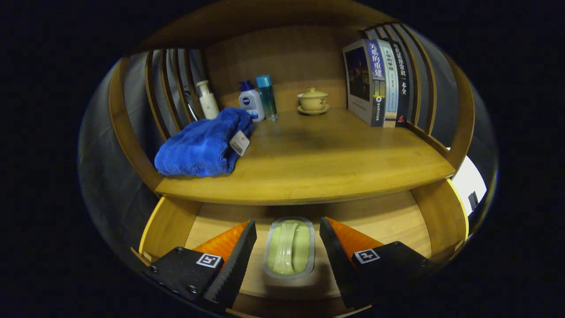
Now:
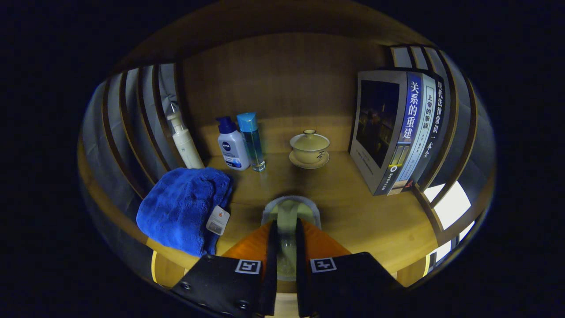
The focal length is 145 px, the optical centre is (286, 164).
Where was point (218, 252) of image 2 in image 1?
[236, 168]
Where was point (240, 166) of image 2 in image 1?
[257, 117]
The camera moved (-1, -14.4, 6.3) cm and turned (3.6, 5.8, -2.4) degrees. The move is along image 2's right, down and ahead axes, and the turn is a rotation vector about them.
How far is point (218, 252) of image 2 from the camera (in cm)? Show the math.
Match in image 1: (236, 168)
Lens distortion: too large to triangulate
Depth by eye ≈ 17.2 cm
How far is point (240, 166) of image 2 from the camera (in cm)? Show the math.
Match in image 1: (257, 117)
Lens distortion: too large to triangulate
Depth by eye ≈ 35.1 cm
